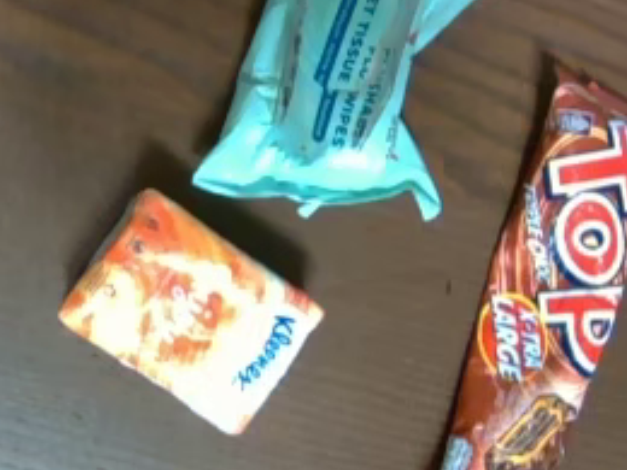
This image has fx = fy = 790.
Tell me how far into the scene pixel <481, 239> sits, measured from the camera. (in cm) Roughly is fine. Approximately 32 cm.
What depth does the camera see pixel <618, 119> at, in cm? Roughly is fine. Approximately 32 cm.
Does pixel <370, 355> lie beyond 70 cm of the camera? No.
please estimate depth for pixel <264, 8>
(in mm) Approximately 291 mm.
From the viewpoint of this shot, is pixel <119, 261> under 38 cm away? Yes.
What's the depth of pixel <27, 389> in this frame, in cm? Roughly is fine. Approximately 27 cm.
